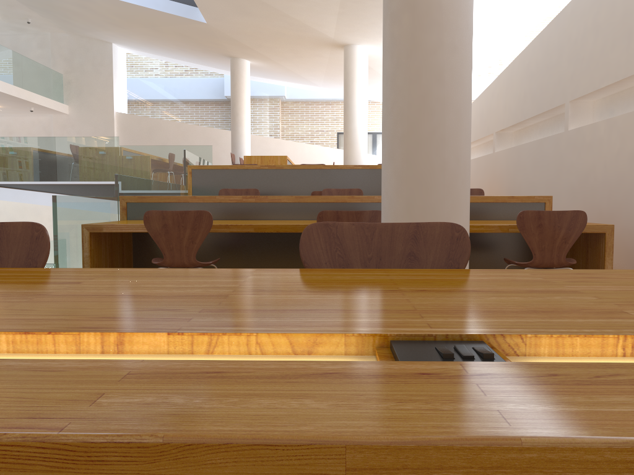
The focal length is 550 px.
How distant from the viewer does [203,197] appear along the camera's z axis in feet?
13.3

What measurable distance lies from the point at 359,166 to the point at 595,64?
298cm

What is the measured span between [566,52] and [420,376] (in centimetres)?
541

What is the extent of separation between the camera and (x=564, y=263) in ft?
10.2

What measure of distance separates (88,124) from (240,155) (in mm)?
4551

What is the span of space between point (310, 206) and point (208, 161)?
574 centimetres

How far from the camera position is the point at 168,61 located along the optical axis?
14.0 m

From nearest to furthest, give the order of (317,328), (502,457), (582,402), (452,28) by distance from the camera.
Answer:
(502,457), (582,402), (317,328), (452,28)

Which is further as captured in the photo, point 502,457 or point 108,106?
point 108,106

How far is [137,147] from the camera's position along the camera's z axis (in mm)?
9419

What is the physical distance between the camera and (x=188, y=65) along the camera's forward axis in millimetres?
13956

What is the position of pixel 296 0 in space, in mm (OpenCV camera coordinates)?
(-273, -3223, 7453)

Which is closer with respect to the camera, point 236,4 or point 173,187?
point 173,187

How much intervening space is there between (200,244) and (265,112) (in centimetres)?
1139

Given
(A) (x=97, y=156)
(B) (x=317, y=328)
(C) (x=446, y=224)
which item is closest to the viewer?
(B) (x=317, y=328)

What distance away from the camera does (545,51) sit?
5496 mm

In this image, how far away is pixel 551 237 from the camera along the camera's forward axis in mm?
3066

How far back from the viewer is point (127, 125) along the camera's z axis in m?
13.8

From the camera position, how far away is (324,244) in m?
1.26

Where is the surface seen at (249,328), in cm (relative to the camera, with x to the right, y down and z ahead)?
(-7, 9, 55)

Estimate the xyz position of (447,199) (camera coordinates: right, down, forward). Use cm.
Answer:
(60, -17, 251)

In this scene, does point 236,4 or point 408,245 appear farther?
point 236,4

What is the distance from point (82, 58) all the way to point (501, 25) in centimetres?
1057
